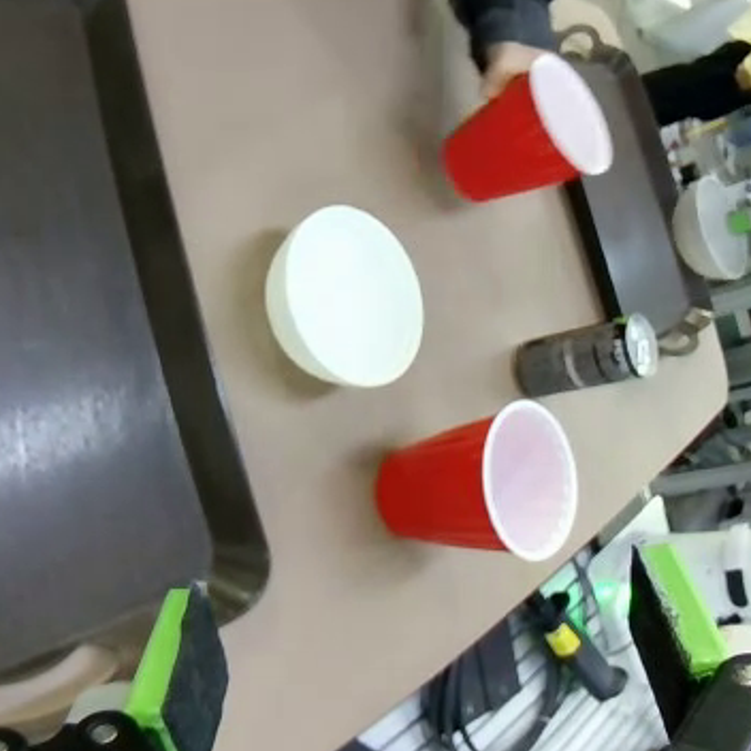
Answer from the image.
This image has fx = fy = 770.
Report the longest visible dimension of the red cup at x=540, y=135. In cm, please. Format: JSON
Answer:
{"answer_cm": 12.8}
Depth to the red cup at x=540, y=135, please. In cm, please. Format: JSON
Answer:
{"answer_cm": 54.2}
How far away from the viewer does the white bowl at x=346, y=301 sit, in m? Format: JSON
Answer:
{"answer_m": 0.459}
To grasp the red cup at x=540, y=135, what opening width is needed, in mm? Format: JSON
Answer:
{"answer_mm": 83}
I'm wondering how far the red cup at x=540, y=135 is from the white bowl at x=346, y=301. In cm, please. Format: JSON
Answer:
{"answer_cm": 19.7}
